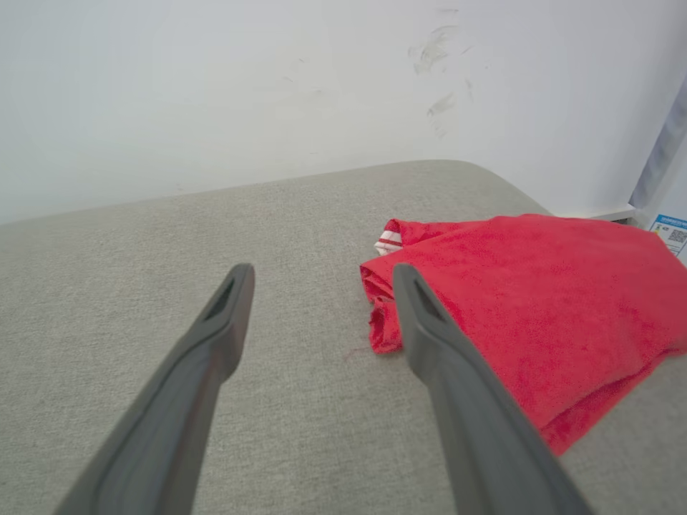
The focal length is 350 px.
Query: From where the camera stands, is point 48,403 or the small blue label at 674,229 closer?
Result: Point 48,403.
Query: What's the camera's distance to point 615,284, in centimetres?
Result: Depth: 22.9 centimetres.
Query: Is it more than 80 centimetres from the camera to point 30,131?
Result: no
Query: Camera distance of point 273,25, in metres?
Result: Depth: 0.494 metres.
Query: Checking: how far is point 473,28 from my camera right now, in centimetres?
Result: 55.2 centimetres.
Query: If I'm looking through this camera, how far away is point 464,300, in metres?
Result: About 0.225 metres.
